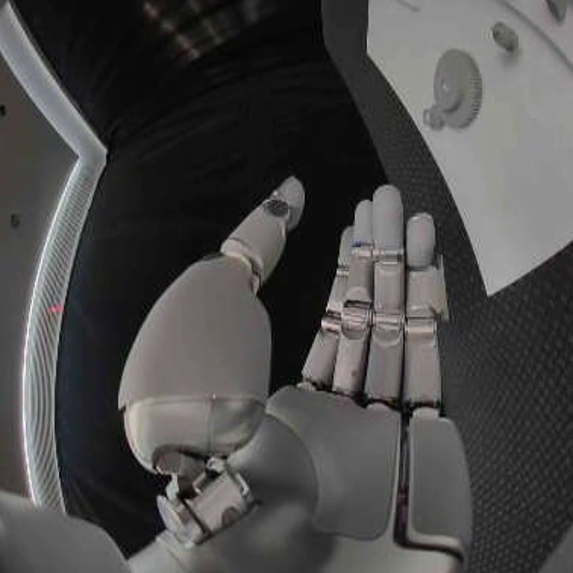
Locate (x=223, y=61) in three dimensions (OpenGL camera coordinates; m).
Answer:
(-0.491, 1.357, -1.170)

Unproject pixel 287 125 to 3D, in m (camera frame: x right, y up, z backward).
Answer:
(0.001, 0.694, -0.987)

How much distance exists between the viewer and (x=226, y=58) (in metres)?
1.155

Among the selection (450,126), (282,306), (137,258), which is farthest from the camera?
(137,258)

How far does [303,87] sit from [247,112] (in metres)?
0.371

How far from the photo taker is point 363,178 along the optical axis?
0.834m

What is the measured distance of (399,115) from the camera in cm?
24.9

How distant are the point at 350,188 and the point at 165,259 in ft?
3.021

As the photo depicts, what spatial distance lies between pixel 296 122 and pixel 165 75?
3.822 ft

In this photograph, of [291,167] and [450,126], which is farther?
[291,167]

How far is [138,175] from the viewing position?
119.4 centimetres

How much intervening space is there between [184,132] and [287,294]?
1199mm

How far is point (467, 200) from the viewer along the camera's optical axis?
0.155 metres

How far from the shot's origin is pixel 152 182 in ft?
3.694

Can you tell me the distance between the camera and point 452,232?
197 mm

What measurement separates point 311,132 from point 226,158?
0.465 metres

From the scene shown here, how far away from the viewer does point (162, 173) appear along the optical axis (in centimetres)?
112.0

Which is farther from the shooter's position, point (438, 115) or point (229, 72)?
point (229, 72)

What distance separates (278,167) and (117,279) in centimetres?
105.9

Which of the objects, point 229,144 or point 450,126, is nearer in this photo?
point 450,126

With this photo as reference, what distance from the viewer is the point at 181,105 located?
1284 mm

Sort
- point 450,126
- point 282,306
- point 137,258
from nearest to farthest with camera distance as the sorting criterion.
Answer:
point 450,126
point 282,306
point 137,258

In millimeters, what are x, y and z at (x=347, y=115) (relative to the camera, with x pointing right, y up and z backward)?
(326, 725, -931)
